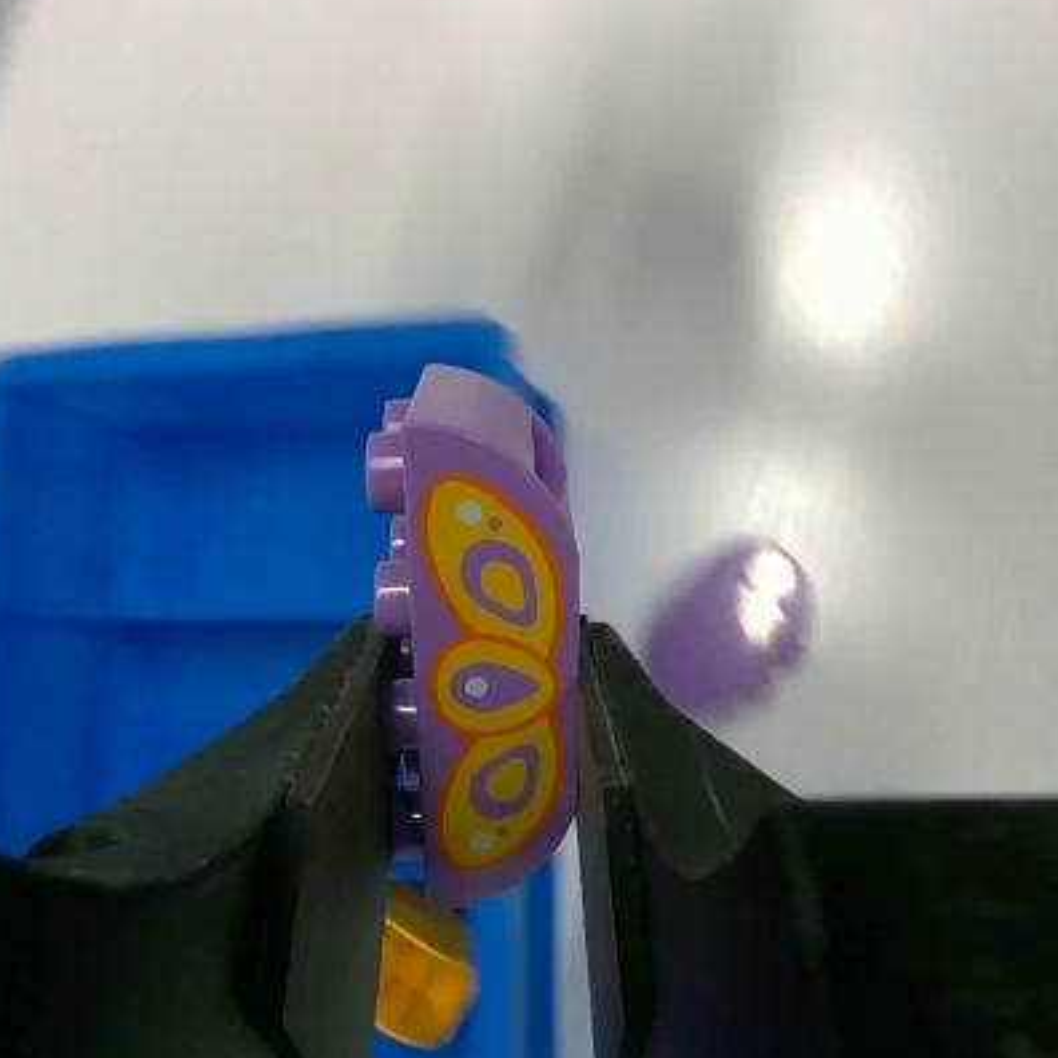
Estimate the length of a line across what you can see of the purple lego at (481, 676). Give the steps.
Actual span ≈ 6.5 cm
Opposite edges: (462, 370), (496, 893)
Apparent span = √((496 − 462)² + (893 − 370)²) = 524 px
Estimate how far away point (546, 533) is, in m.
0.119
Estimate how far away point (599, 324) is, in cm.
39.0
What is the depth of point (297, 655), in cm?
39.9
